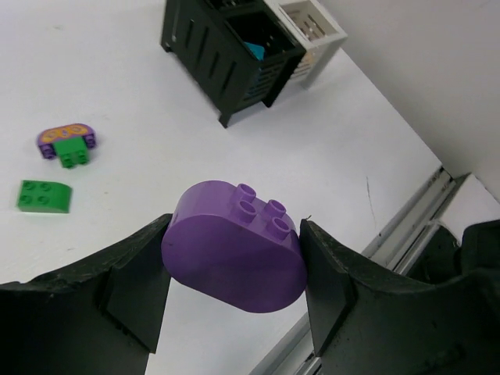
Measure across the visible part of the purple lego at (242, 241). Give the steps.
True size ≈ 4.6 cm
Endpoints: (218, 298), (261, 200)
Size in pixels = √((261 − 218)² + (298 − 200)²) = 107 px
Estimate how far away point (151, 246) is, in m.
0.11
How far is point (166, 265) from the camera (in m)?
0.12
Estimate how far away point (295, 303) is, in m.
0.41
